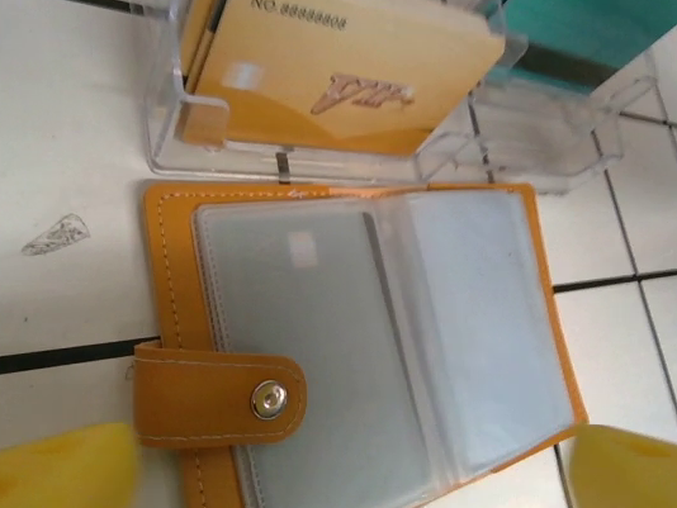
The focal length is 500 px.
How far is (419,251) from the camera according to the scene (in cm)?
16.7

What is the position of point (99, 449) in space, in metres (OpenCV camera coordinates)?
(-0.039, 0.032, 0.080)

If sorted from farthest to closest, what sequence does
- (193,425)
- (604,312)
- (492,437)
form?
(604,312) > (492,437) > (193,425)

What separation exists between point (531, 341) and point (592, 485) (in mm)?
109

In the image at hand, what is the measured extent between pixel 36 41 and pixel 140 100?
0.028 metres

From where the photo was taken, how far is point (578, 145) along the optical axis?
0.262m

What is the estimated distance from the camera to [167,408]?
10.9 centimetres

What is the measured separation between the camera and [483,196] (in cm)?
19.0

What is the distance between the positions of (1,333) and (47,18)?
8.5 centimetres

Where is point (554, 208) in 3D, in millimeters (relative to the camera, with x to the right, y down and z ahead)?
(103, -22, 237)

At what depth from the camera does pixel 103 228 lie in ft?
0.420

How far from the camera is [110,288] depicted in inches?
4.93

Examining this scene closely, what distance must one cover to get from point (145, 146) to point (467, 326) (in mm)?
115

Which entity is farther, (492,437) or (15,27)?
(492,437)

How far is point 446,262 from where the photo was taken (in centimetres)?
17.2

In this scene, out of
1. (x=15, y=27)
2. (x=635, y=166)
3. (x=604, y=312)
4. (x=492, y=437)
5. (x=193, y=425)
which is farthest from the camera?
(x=635, y=166)

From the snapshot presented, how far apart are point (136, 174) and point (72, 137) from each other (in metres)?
0.018

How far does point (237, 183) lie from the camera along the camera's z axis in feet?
0.494

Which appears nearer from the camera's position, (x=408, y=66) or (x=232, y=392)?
(x=232, y=392)

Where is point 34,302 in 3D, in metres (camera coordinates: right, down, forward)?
(-0.070, 0.011, 0.116)

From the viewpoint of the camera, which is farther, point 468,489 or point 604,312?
point 604,312

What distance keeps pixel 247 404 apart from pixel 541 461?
0.129 m

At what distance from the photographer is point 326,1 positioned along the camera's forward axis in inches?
4.60
